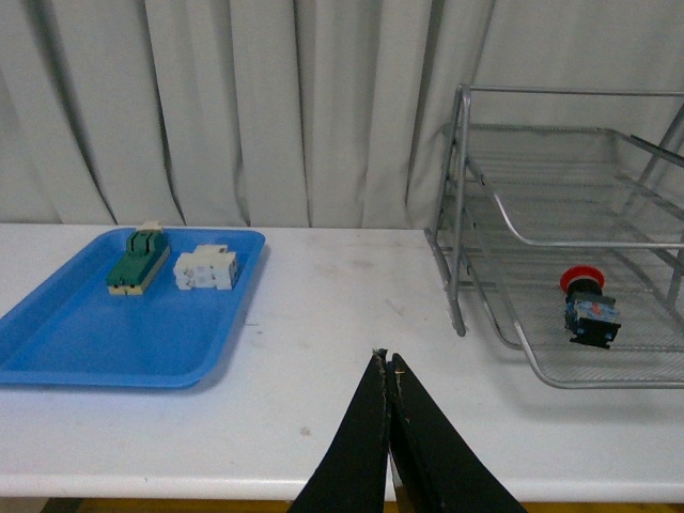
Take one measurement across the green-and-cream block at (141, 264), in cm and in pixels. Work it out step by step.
Real size ≈ 5.5 cm
Opposite edges: (124, 253), (155, 274)
Size in the image = √((155 − 124)² + (274 − 253)²) = 37 px
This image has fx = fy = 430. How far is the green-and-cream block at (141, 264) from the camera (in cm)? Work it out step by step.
Depth = focal length × real size ÷ size in the image = 430 × 5.5 ÷ 37 = 63.9 cm
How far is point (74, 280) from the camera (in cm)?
58.6
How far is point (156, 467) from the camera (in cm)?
36.2
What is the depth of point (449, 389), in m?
0.443
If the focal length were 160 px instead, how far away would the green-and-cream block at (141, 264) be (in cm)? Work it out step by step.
Depth = focal length × real size ÷ size in the image = 160 × 5.5 ÷ 37 = 23.8 cm
